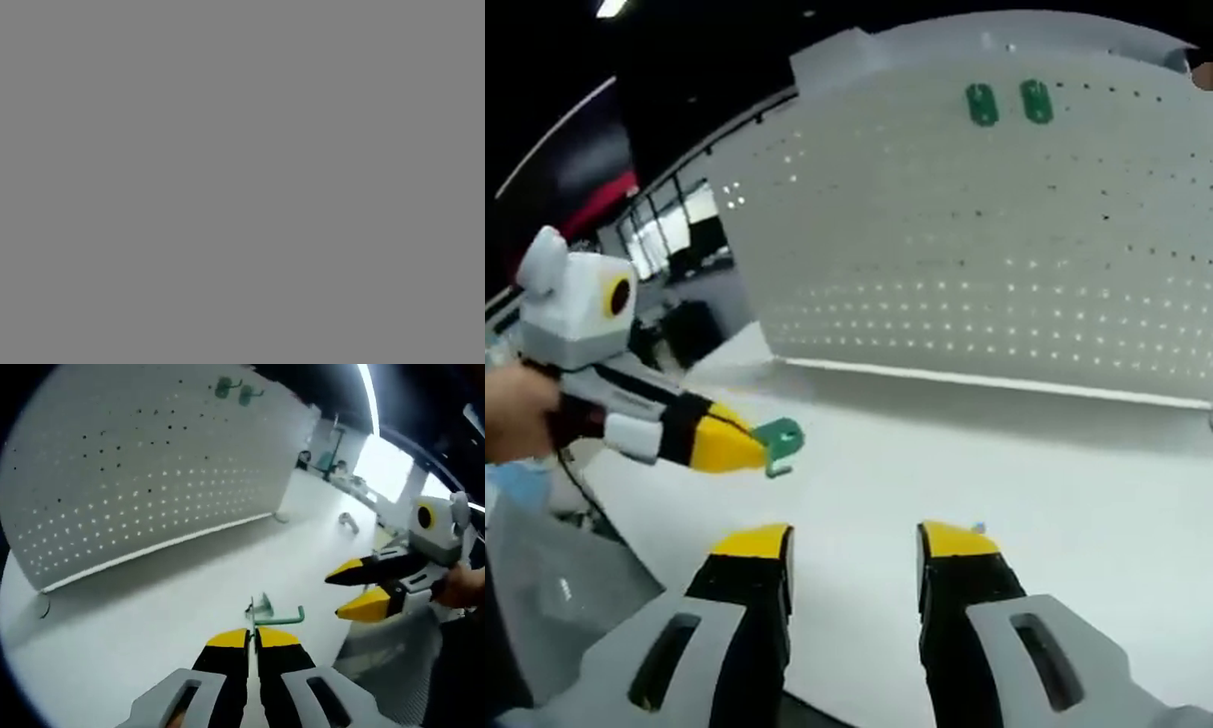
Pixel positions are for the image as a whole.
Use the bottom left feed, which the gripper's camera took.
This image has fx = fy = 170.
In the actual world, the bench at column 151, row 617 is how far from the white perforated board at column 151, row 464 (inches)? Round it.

~9 inches.

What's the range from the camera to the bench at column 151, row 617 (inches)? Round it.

~8 inches.

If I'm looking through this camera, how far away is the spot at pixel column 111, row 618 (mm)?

~181 millimetres.

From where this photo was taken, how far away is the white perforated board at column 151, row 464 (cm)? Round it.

~21 centimetres.

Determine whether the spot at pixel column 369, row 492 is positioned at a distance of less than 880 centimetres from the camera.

Yes.

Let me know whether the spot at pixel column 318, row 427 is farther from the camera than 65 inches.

Yes.

